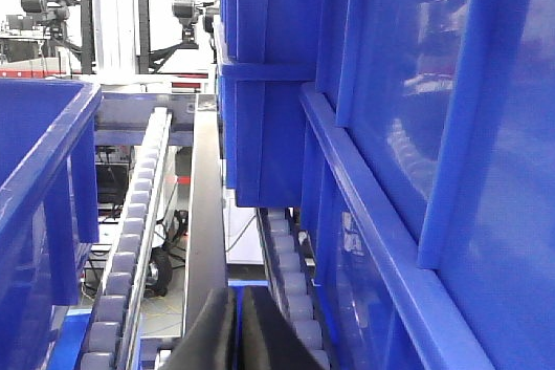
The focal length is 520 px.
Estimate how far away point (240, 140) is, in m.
0.59
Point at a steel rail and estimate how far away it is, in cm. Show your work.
Position in the image: (205, 234)
Opposite edges: (188, 221), (223, 223)
Size in the image = √((223 - 188)² + (223 - 221)²) = 35 px
Physical size ≈ 3.9 cm
Depth = focal length · physical size / size in the image = 520 · 3.9 / 35 = 57.9 cm
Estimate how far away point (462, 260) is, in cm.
21.9
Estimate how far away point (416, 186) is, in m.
0.28
